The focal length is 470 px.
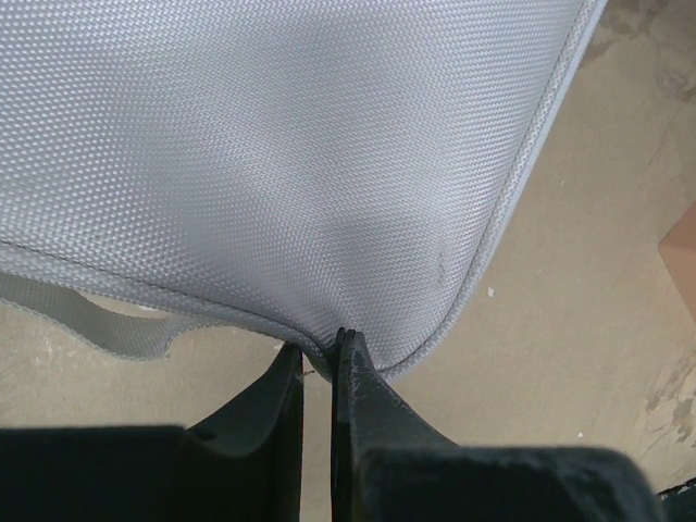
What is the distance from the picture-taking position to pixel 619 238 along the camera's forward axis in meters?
0.32

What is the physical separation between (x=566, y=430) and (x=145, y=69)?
369 mm

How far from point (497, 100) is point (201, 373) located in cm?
18.4

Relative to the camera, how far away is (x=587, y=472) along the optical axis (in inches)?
1.25

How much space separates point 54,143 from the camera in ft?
0.34

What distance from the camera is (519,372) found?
1.041 feet

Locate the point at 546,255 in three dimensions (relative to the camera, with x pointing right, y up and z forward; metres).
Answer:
(0.128, 0.004, 0.298)

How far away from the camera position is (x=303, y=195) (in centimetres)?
13.0

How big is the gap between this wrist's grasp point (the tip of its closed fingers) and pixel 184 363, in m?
0.12

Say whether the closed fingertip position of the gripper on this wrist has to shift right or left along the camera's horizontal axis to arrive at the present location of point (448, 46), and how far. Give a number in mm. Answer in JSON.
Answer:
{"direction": "right", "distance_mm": 35}

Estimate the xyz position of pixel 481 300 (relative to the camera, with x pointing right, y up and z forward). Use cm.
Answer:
(8.3, -2.5, 28.8)

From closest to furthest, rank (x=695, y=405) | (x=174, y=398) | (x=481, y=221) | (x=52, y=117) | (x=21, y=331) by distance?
1. (x=52, y=117)
2. (x=481, y=221)
3. (x=21, y=331)
4. (x=174, y=398)
5. (x=695, y=405)

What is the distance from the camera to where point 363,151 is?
134 mm

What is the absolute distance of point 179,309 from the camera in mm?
116

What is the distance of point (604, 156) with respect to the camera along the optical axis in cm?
29.4

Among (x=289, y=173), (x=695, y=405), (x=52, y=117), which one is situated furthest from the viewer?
(x=695, y=405)

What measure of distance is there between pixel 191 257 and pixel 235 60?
0.167ft

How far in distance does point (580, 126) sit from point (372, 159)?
20.5 centimetres

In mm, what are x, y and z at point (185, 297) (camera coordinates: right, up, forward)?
(-40, -9, 116)

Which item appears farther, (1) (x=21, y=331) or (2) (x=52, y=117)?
(1) (x=21, y=331)

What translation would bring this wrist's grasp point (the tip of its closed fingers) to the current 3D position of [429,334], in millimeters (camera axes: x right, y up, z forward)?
(34, 1, 13)

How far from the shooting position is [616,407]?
368 millimetres

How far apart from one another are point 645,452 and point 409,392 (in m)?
0.27

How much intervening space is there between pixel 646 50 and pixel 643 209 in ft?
0.34

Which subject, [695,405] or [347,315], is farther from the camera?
[695,405]

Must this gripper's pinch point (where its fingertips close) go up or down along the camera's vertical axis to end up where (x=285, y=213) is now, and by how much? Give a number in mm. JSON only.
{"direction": "up", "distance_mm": 39}

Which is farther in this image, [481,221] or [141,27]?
[481,221]
